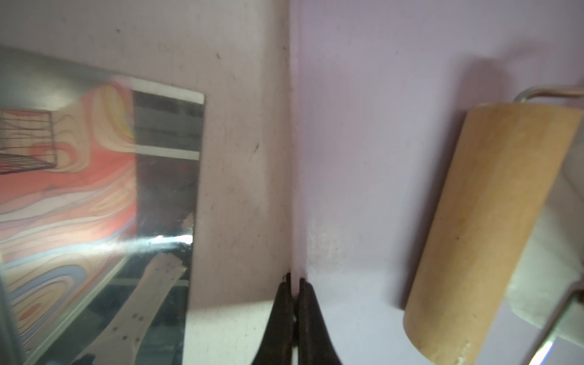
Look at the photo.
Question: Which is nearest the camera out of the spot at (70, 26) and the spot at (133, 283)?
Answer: The spot at (70, 26)

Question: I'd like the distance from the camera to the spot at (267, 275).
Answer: 3.7 inches

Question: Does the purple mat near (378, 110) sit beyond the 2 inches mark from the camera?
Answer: Yes

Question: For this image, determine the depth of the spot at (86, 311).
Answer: 3.2 inches

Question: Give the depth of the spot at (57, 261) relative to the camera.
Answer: 3.0 inches

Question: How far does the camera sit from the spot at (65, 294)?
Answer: 3.1 inches

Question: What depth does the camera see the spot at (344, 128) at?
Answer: 3.2 inches

